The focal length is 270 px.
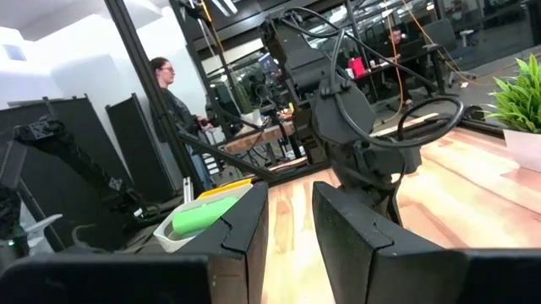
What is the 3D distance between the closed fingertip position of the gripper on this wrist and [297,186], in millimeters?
631

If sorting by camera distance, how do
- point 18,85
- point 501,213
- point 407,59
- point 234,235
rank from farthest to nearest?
1. point 407,59
2. point 18,85
3. point 501,213
4. point 234,235

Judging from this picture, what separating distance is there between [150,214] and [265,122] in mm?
1210

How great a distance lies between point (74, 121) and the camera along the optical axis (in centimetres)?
298.5

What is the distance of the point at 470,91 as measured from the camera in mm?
4471

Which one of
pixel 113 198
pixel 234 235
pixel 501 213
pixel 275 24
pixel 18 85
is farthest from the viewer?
pixel 18 85

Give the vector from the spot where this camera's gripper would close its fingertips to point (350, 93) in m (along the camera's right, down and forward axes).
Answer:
(0.079, -0.083, 0.191)

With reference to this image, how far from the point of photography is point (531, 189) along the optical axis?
394mm

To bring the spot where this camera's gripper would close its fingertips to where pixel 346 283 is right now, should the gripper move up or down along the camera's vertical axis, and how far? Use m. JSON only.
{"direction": "down", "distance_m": 0.018}

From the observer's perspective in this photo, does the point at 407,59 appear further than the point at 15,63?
Yes

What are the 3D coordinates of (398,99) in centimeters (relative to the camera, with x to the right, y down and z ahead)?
(241.0, -97.6, 507.4)

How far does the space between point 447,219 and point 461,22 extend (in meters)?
5.73

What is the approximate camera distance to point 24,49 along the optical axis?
10.980ft

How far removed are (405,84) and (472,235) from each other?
17.579ft

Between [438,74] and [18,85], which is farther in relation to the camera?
[438,74]

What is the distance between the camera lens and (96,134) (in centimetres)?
323.1

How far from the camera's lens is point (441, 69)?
4.84 metres

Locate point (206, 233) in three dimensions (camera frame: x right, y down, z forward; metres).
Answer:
(-0.015, 0.020, 0.067)

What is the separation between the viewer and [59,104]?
2.89 metres

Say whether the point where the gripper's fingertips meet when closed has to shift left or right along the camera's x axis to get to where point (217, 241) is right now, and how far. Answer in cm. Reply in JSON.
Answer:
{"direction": "left", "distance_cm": 2.2}

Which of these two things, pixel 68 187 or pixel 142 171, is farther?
pixel 142 171

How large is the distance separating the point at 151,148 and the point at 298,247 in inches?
134.94

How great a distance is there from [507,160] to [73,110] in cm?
368.3

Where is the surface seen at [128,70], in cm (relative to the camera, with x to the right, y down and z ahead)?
(-185.1, -107.8, 361.7)

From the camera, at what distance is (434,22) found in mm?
4630

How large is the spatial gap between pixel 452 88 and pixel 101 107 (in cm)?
570.4

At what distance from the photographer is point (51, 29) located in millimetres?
3424
